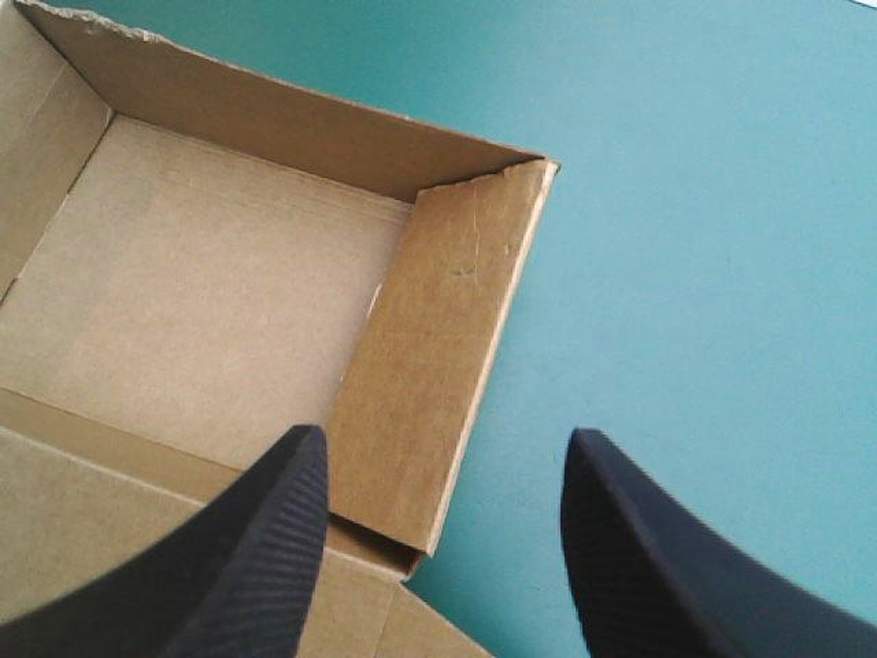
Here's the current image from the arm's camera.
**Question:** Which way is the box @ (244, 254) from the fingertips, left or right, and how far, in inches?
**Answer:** 5 inches left.

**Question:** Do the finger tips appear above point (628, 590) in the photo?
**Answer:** Yes.

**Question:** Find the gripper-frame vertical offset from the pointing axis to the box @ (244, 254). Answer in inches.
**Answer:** 2 inches down.

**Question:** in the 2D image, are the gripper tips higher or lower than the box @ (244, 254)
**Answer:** Lower.

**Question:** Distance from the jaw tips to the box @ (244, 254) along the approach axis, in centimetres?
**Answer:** 28 centimetres.

